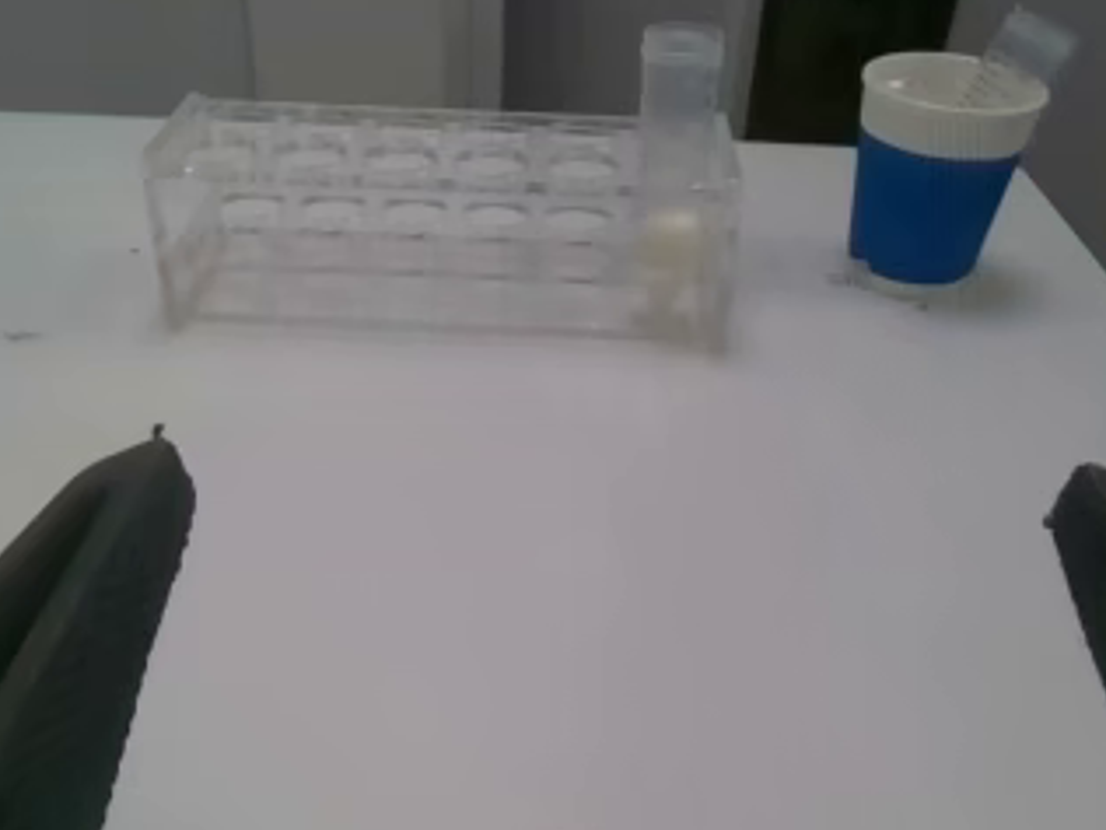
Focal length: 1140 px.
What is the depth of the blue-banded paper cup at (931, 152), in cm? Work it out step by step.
True size ~ 10.5 cm
Endpoints: (885, 280), (966, 56)
Apparent size = sqrt((966 - 885)**2 + (280 - 56)**2) = 238 px
Distance = focal length * true size / apparent size = 1140 * 10.5 / 238 = 50.3 cm
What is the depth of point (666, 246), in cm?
46.0
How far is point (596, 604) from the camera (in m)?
0.36
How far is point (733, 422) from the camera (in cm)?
44.0
